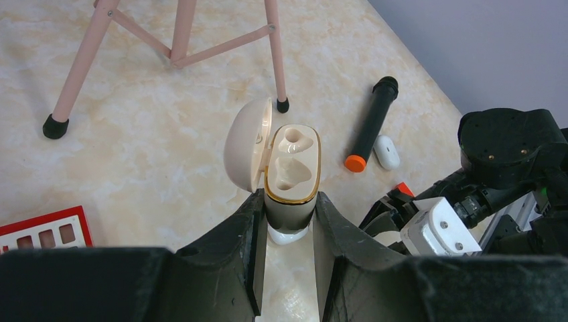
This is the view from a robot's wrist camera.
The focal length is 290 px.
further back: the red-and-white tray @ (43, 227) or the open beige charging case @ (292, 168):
The red-and-white tray
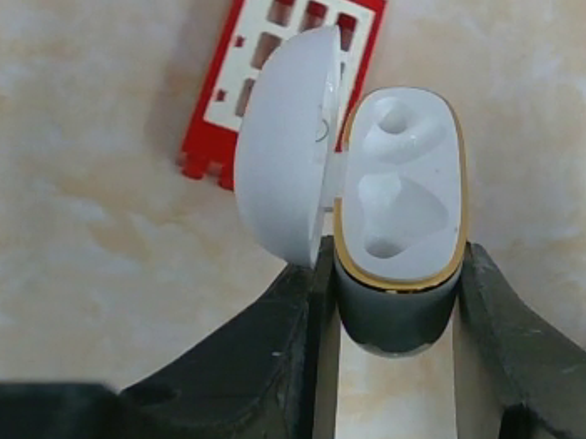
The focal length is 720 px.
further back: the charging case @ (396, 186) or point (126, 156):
Point (126, 156)
